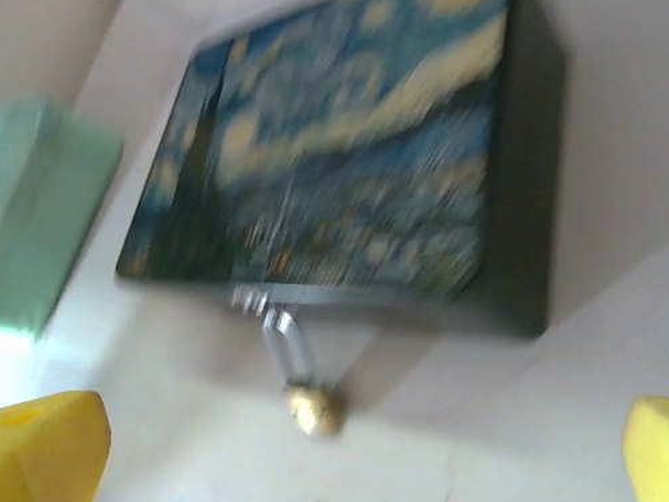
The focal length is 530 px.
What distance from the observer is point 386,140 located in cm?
22.6

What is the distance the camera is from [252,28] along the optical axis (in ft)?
1.095

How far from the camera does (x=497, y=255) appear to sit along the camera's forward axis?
19.0cm

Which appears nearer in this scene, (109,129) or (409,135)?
(409,135)

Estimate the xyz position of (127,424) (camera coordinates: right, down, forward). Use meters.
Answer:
(-0.160, 0.134, 0.418)

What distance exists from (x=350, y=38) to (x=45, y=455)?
0.782ft

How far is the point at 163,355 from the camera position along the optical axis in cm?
41.9

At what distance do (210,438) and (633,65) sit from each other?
335 mm

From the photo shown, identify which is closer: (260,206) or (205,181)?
(260,206)

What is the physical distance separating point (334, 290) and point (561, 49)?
179 mm

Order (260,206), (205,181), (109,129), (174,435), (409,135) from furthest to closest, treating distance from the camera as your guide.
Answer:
(109,129) > (174,435) > (205,181) > (260,206) > (409,135)

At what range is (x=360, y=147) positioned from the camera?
9.27 inches

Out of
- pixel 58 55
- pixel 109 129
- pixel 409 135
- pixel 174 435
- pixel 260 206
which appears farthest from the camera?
pixel 58 55

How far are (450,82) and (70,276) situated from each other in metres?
0.490

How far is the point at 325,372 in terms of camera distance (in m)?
0.315

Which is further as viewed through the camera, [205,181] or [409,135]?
[205,181]

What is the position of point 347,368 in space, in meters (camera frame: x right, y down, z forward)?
(0.008, 0.067, 0.306)

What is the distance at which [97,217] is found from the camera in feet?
1.891

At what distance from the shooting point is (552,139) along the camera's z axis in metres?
0.252

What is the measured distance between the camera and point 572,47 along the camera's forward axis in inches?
11.14

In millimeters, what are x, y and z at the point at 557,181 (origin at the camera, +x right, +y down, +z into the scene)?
(112, -35, 258)

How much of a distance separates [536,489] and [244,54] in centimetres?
28.6

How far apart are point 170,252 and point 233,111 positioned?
0.091m
